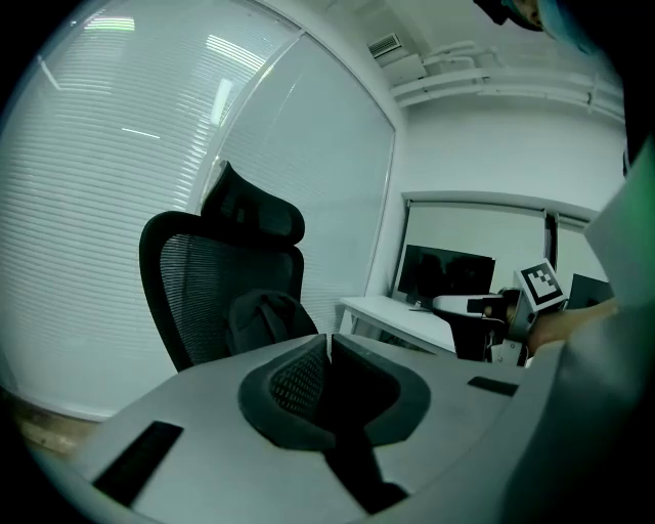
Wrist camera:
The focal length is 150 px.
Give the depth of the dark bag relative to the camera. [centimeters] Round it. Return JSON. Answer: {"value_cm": 29}
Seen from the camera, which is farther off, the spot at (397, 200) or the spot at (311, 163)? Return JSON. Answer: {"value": "spot at (397, 200)"}
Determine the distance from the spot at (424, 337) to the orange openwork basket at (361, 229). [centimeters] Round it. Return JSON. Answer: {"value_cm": null}
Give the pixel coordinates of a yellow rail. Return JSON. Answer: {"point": null}
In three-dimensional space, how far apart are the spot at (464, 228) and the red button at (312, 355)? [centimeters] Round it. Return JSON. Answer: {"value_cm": null}
